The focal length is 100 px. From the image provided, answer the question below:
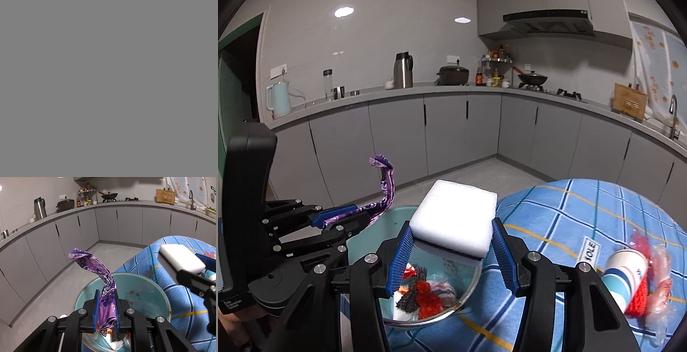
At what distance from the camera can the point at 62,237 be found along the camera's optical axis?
1.124 meters

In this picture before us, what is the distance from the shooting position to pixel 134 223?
4.623ft

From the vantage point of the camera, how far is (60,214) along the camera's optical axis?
97.6 centimetres

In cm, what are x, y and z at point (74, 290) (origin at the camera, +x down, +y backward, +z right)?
(28.4, -101.9, -36.3)

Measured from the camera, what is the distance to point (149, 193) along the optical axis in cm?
140.9

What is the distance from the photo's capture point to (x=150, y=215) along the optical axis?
121.5cm

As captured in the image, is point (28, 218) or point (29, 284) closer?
point (29, 284)

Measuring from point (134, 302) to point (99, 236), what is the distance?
5.522ft

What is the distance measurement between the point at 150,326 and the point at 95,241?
183.2 cm

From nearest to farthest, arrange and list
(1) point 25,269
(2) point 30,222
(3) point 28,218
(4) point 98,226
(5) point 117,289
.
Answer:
(5) point 117,289
(1) point 25,269
(2) point 30,222
(3) point 28,218
(4) point 98,226

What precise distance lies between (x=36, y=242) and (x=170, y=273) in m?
1.104

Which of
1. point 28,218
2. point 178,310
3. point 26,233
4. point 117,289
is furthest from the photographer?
point 28,218

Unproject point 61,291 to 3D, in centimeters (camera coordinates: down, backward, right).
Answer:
(30.8, -101.4, -53.4)

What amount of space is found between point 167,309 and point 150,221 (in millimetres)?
1412

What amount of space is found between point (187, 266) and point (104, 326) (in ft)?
0.361

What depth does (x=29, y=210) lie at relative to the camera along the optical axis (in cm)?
98.3

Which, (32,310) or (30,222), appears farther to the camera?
(30,222)

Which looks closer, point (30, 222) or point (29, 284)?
point (29, 284)

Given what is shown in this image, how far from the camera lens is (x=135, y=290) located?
0.964 feet

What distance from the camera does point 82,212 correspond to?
132.3 centimetres

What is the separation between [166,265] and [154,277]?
16.3 centimetres

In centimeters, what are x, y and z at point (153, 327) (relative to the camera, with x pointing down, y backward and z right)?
(5.0, -6.1, 3.7)

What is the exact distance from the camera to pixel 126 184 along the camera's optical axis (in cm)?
147.7
